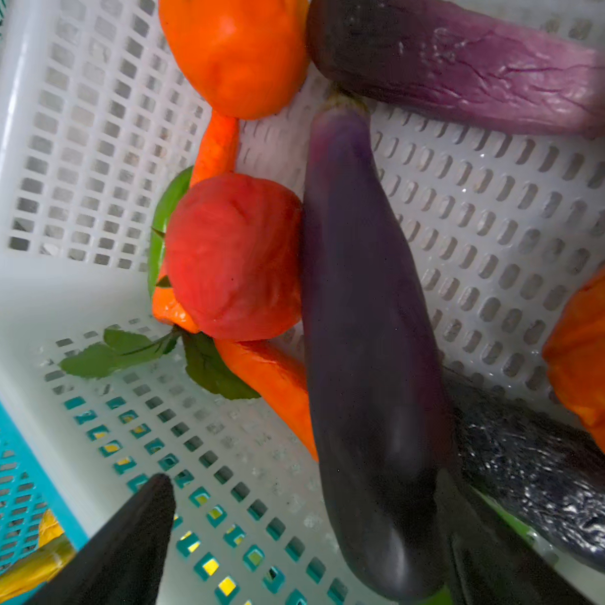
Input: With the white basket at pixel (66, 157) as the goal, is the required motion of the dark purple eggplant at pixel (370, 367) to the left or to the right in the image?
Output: Left
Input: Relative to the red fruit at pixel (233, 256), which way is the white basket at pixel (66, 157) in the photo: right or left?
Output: Left
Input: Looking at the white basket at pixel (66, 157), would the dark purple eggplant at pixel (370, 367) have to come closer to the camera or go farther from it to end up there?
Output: Farther
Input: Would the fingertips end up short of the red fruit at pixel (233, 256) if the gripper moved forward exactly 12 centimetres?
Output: No
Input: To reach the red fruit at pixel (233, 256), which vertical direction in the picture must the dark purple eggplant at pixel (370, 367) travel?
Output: Up
